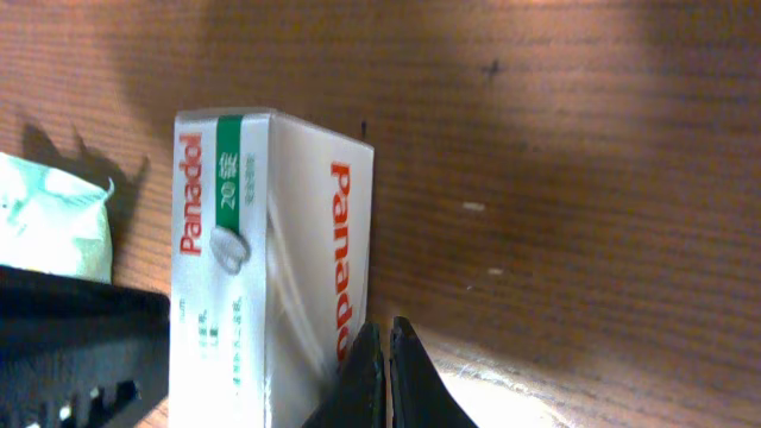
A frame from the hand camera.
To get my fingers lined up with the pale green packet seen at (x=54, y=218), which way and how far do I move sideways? Best guess: 11.0 cm to the left.
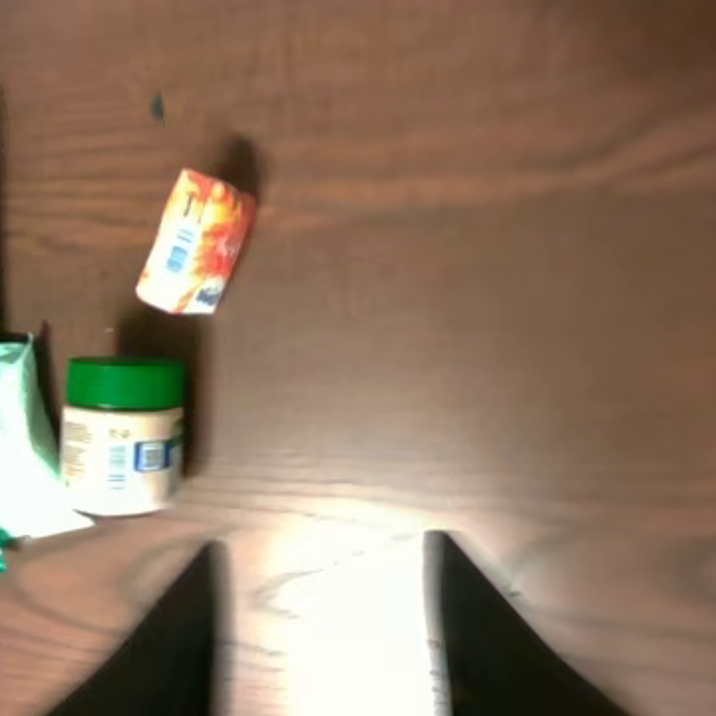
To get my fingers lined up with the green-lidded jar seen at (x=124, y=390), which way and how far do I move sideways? Best guess: 10.3 cm to the left.
